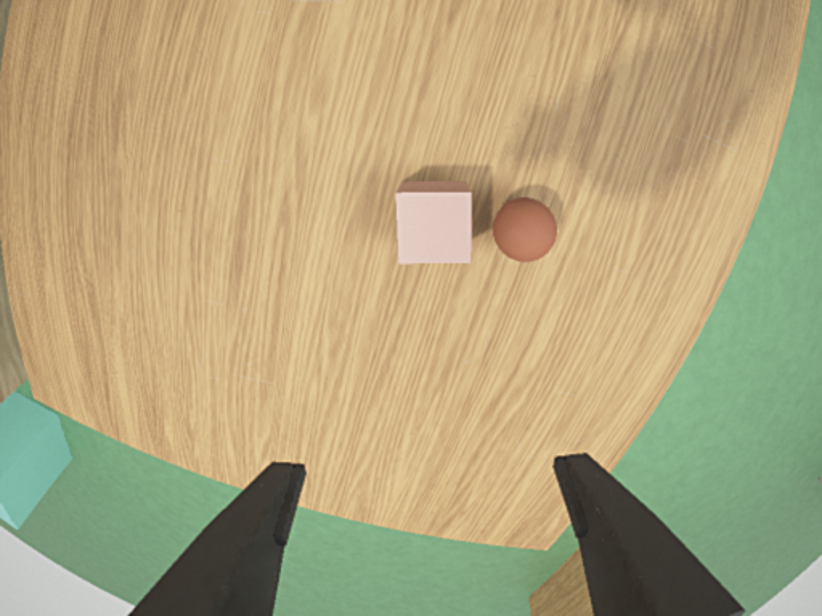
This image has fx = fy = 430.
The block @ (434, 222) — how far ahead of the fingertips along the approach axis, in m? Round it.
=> About 0.17 m, forward only.
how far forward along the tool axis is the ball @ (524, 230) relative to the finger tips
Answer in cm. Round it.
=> Roughly 17 cm.
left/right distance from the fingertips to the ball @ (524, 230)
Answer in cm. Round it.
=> 6 cm right.
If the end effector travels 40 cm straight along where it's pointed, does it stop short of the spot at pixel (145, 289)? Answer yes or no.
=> No
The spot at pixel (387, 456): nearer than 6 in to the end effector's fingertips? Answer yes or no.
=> No
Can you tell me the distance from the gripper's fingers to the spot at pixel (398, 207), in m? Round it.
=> 0.17 m from the fingertips.
